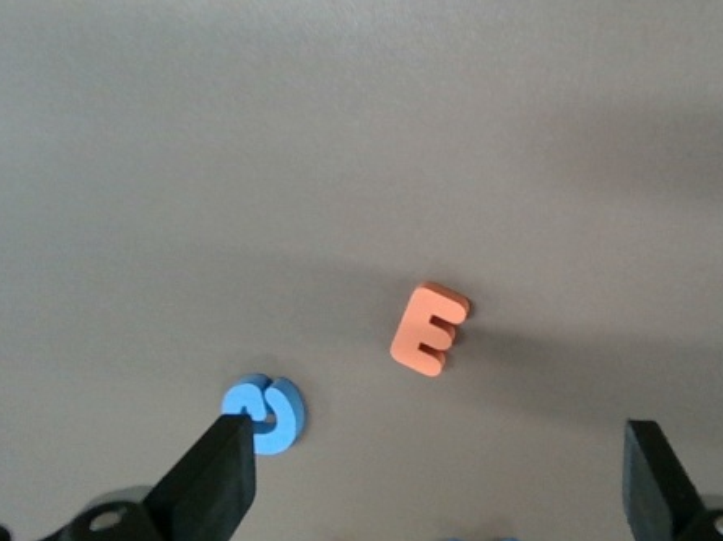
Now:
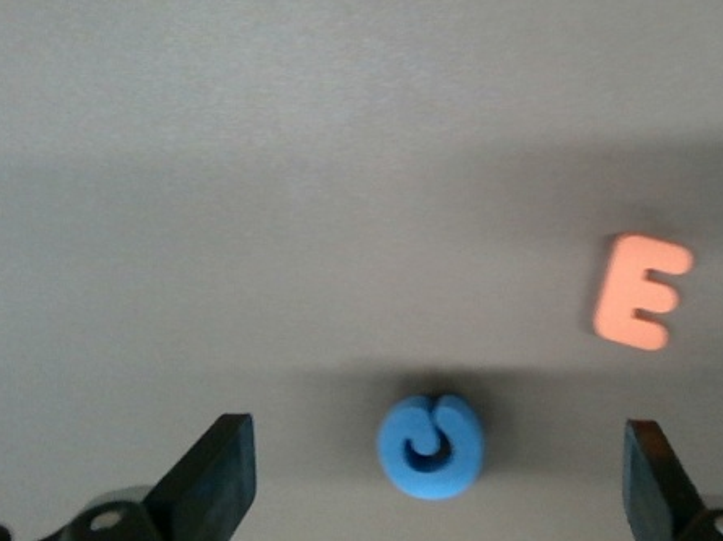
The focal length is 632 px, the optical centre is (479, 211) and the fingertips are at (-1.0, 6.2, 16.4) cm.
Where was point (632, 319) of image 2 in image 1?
[419, 351]
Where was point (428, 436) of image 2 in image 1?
[259, 407]
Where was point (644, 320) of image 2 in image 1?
[427, 353]
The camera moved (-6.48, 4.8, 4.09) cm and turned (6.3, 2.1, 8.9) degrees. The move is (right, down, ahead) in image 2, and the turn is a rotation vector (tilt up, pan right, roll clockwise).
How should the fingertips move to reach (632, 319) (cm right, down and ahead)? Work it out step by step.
Match in image 1: (419, 351)
Lens distortion: small
Without the rotation = (419, 351) rotated by (-6.3, -2.1, -8.9) degrees = (422, 436)
Shift in x = 422 - 632 = -210 px
Pixels from centre = 422 - 479 = -57 px
Depth = (focal length * move right - pixels from centre * move ahead) / shift = (632 * (-6.48) - (-57) * 4.09) / (-210) = (-4095.36 - (-233.13)) / (-210) = -3862.23 / (-210) = 18.4 cm
Right of the camera = (x - centre x) * depth / focal length = (632 - 479) * 18.4 / 632 = 4.5 cm
Down from the camera = (y - centre y) * depth / focal length = (319 - 211) * 18.4 / 632 = 3.1 cm
From the fingertips = (right, down, depth) - fingertips = (4.5, 3.1, 18.4) - (-1.0, 6.2, 16.4) = (5.5, -3.1, 2.0) cm
Between the fingers? no
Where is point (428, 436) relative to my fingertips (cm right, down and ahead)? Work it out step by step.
Match in image 1: (259, 407)
Lens distortion: small
Without the rotation = (259, 407) rotated by (-6.3, -2.1, -8.9) degrees = (263, 525)
Shift in x = 263 - 428 = -165 px
Pixels from centre = 263 - 479 = -216 px
Depth = (focal length * move right - pixels from centre * move ahead) / shift = (632 * (-6.48) - (-216) * 4.09) / (-165) = (-4095.36 - (-883.44)) / (-165) = -3211.92 / (-165) = 19.5 cm
Right of the camera = (x - centre x) * depth / focal length = (428 - 479) * 19.5 / 632 = -1.6 cm
Down from the camera = (y - centre y) * depth / focal length = (436 - 211) * 19.5 / 632 = 6.9 cm
From the fingertips = (right, down, depth) - fingertips = (-1.6, 6.9, 19.5) - (-1.0, 6.2, 16.4) = (-0.6, 0.7, 3.1) cm
Between the fingers? no
